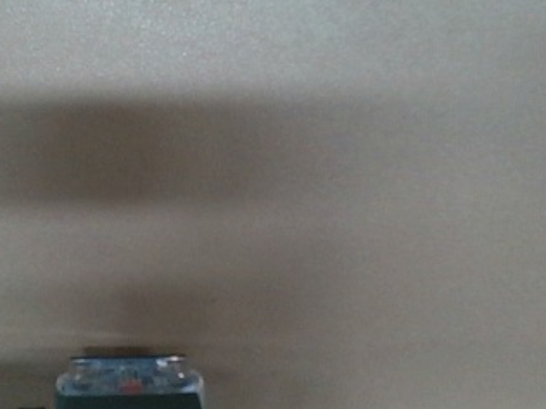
[request] Which one's nearer, point (88, 87) or point (545, 385)?
[reply] point (88, 87)
[request] Can you tell how far point (223, 201) is from the camera, in centimeters? Digits only.
[reply] 18.6
[request] what depth is point (398, 283) at
I need it in centimeters. Digits only.
[reply] 20.0
[request] What distance is point (482, 294) from the camera at, in centimeters? Digits only.
[reply] 20.5
[request] Please report the distance between the lens and point (272, 61). I need it in centimeters. Digits only.
[reply] 18.1
[request] What's the distance to point (474, 76) from the camera position, in centimeters? Digits only.
[reply] 19.1
[request] Estimate how far point (398, 283) lies from point (88, 87) in the physical scene. I need it in centimeters. Digits only.
[reply] 10.4
